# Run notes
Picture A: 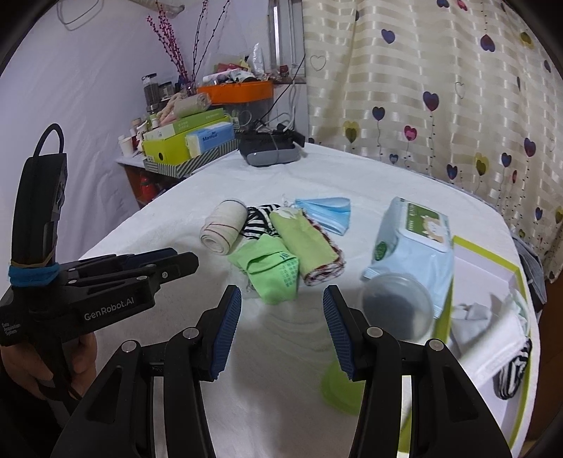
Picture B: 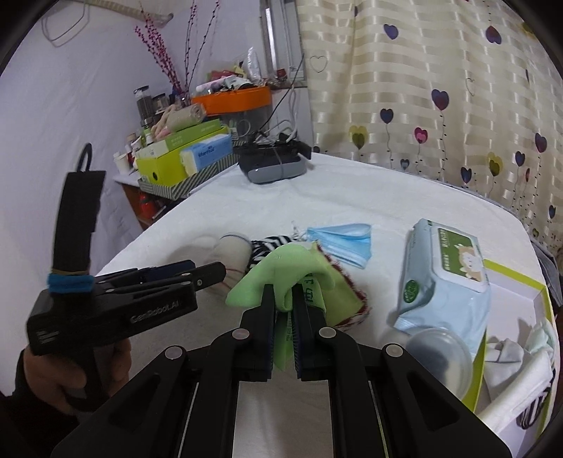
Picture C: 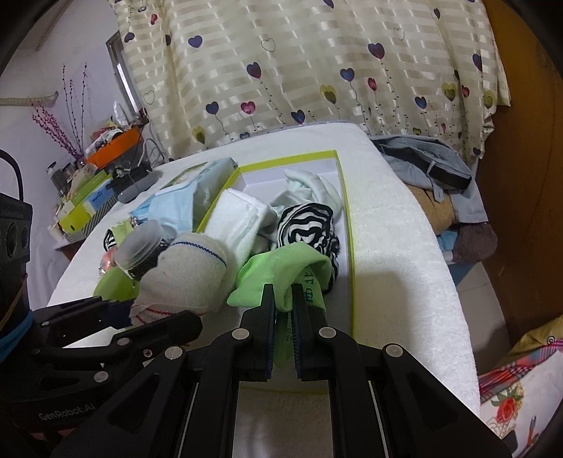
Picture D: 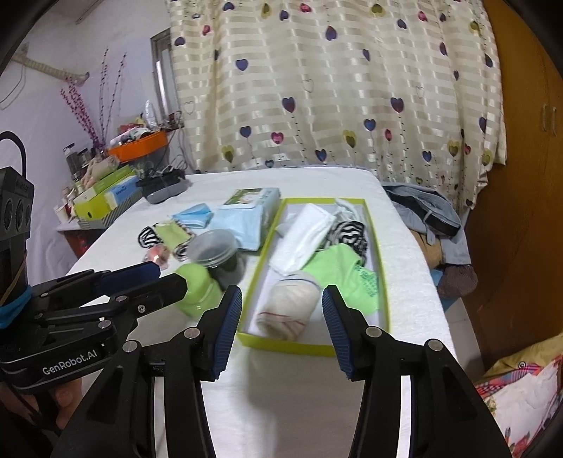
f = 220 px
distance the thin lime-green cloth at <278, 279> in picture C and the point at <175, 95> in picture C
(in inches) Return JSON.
{"answer_in": 30.8}

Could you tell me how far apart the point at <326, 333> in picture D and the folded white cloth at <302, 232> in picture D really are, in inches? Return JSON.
{"answer_in": 5.2}

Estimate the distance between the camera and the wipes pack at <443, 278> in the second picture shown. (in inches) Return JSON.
{"answer_in": 5.6}

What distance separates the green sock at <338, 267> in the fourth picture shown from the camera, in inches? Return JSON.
{"answer_in": 10.2}

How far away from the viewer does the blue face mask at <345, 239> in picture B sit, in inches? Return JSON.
{"answer_in": 10.0}

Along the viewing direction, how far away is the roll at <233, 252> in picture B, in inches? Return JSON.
{"answer_in": 9.3}

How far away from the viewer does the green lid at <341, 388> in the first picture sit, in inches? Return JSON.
{"answer_in": 4.2}

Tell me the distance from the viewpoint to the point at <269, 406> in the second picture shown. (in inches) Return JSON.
{"answer_in": 5.6}

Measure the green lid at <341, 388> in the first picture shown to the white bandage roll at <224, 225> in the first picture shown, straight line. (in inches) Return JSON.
{"answer_in": 8.6}

